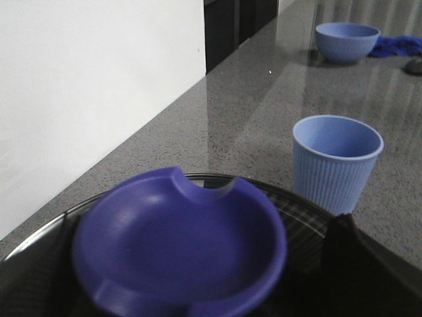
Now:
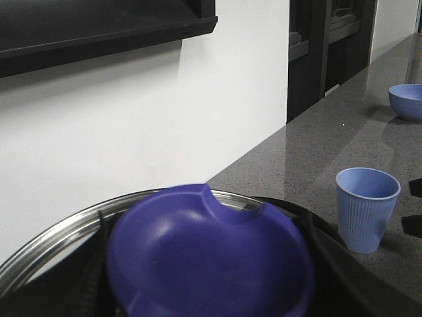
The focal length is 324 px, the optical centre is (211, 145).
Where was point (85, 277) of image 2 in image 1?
on the gripper
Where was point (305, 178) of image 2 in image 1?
[238, 138]
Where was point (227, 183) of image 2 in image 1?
[136, 156]
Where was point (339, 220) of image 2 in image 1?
[297, 190]
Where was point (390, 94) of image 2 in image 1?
[316, 34]
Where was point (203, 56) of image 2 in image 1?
out of view
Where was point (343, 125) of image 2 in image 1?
[270, 72]
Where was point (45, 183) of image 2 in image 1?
out of view
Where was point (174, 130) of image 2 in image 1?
[36, 80]
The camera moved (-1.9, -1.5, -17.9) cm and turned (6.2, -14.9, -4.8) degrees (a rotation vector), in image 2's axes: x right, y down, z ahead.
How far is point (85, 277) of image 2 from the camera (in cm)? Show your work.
Same point in image 1: it moves with the camera, so can't triangulate
Depth by eye ≈ 6.8 cm
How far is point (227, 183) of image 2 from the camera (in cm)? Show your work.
Same point in image 1: (136, 156)
Lens distortion: small
Corrected for the turn = (136, 156) rotated by (-6.2, 14.9, 4.8) degrees = (219, 188)
Shift in x = 219 - 227 = -8 px, too small to triangulate
Depth by eye ≈ 66.0 cm
